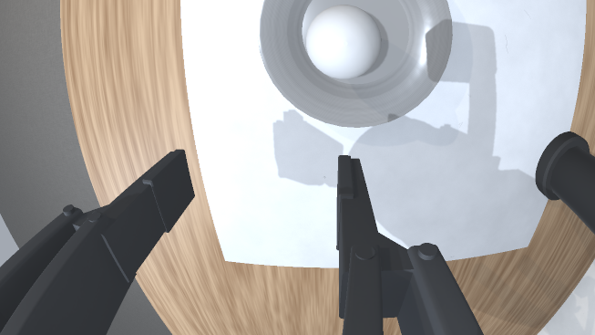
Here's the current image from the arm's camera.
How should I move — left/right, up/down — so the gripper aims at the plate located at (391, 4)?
7.9cm to the right / 8.3cm up
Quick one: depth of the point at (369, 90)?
24.1cm
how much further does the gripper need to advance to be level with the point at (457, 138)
14.7cm
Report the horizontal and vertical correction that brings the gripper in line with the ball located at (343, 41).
3.7cm to the right / 5.1cm up
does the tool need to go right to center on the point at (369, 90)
yes
